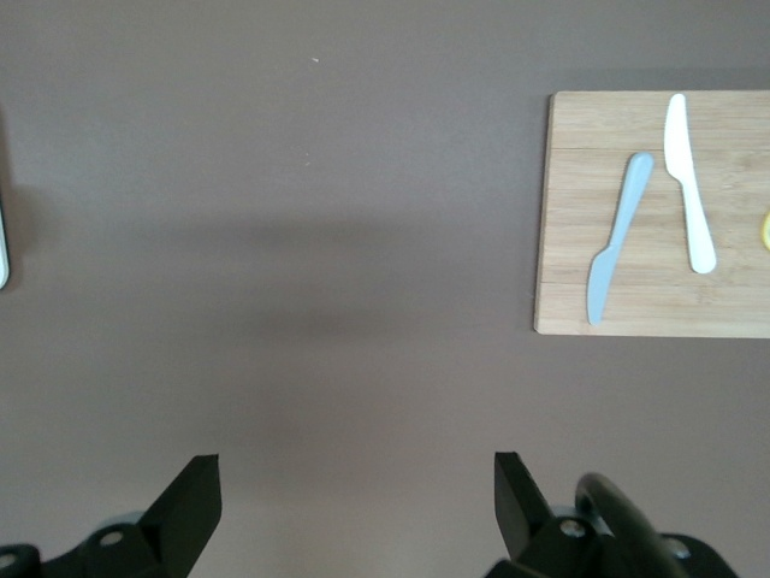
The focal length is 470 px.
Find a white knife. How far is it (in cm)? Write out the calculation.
Pixel: (677, 151)
Edges: (669, 102), (703, 273)
Size in the image = √((703 - 669)² + (273 - 102)²) = 174 px
Real size ≈ 16.9 cm
Distance = focal length × real size / size in the image = 470 × 16.9 / 174 = 45.6 cm
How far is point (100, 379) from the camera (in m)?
0.53
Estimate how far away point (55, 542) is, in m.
0.58
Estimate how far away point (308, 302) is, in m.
0.50
